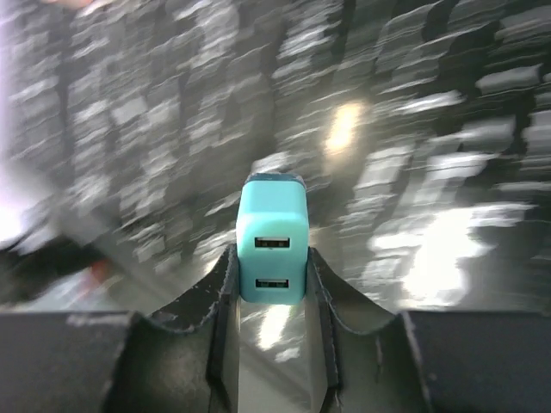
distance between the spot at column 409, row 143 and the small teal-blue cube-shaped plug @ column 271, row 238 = 18 centimeters
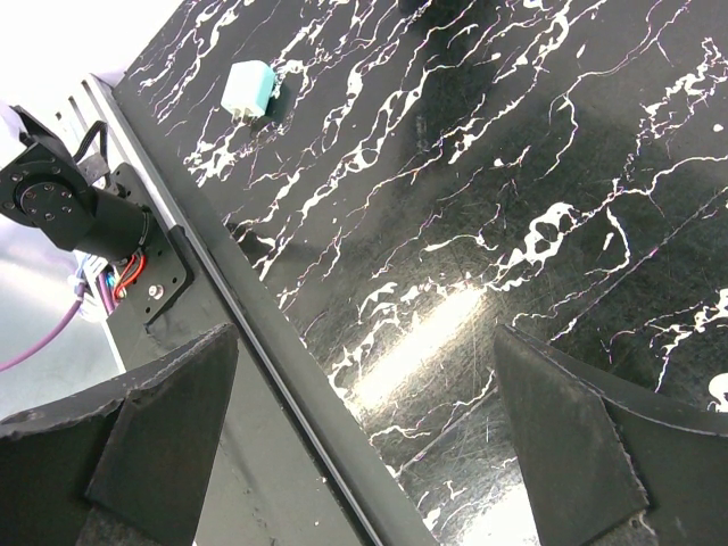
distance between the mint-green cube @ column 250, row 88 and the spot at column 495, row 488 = 38 centimeters
